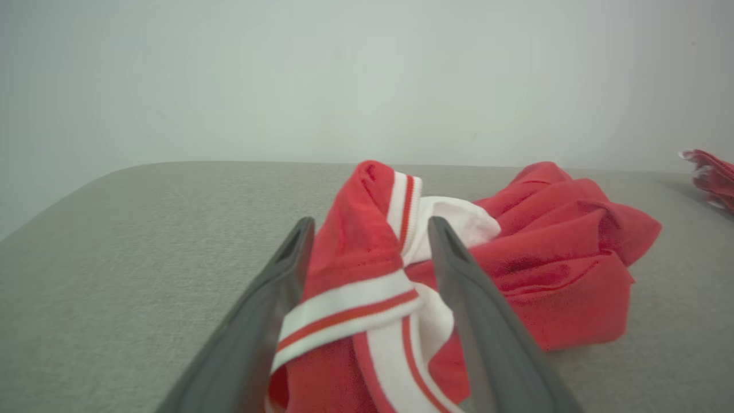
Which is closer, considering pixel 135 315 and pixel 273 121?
pixel 135 315

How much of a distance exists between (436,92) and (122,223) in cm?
49.8

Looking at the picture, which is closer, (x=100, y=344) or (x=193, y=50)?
(x=100, y=344)

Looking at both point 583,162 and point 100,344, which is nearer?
point 100,344

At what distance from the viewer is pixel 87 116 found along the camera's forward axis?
481 mm

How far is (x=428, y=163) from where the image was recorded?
0.577 meters

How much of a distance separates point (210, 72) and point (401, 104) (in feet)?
1.106

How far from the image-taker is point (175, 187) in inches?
12.73

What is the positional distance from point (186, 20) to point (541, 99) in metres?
0.636

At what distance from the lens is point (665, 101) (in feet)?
1.739

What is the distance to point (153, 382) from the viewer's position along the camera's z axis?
0.485 feet

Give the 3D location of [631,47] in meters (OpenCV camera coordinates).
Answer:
(0.477, -0.311, 0.476)

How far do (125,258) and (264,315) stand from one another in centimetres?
23.0

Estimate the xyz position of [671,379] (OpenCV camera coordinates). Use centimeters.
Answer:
(18.8, 10.1, 15.9)

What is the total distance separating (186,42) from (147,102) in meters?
0.133

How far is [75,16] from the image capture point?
40.3cm

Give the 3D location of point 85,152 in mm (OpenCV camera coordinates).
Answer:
(-560, -129, 516)

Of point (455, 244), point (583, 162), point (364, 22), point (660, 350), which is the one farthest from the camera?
point (583, 162)

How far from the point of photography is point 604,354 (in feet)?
0.561

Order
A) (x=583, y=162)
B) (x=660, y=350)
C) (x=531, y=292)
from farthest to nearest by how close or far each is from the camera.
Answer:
1. (x=583, y=162)
2. (x=660, y=350)
3. (x=531, y=292)

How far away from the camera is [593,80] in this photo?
50.5cm

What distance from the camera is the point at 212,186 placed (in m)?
0.326

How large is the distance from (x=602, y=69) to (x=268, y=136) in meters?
0.639
